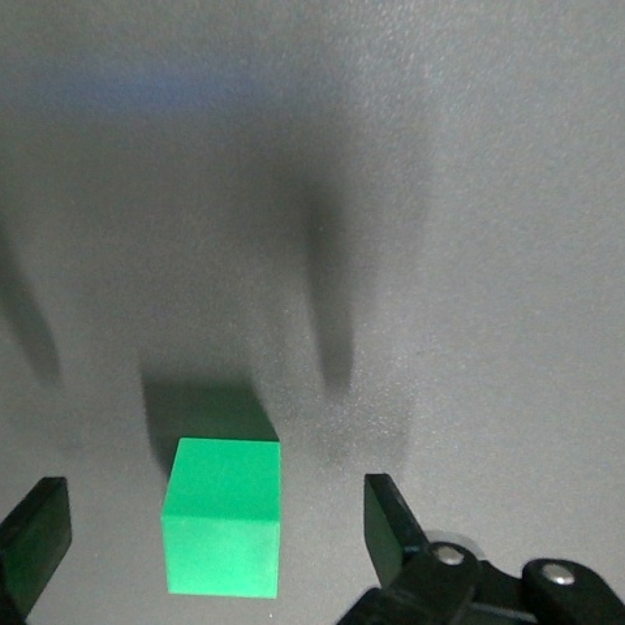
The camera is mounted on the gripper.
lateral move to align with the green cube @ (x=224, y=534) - right by 0.3cm
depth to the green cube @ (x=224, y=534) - 14.7cm
